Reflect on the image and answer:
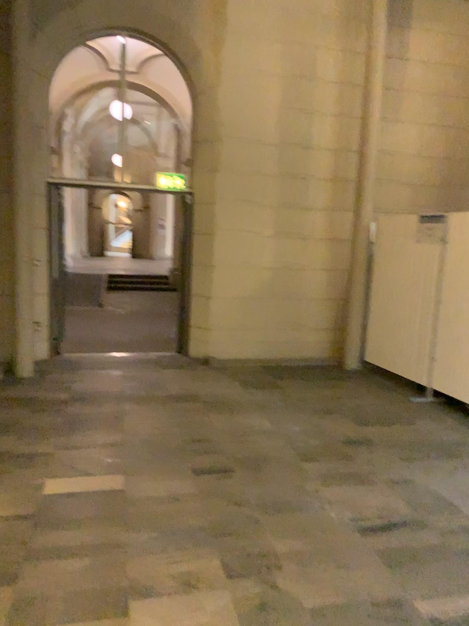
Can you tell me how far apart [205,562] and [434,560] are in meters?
1.19

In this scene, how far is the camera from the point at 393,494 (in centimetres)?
336

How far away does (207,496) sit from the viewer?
3.22 m

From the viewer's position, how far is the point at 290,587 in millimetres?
2414

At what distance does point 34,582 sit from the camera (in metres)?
2.37

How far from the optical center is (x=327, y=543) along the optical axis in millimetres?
2785

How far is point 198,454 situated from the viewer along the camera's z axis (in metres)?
3.82

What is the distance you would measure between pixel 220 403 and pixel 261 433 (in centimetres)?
75

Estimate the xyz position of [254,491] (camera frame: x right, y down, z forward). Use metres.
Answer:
(0.13, 1.19, 3.31)

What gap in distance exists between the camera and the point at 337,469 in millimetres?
3686

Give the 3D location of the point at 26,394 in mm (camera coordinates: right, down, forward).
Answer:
(-1976, 836, 4945)

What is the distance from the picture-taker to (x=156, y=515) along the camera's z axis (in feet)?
9.72

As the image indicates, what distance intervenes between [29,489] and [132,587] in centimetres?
117

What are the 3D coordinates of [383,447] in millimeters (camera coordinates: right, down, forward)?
(1190, 1121, 4105)

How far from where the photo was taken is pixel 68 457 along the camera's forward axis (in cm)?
367
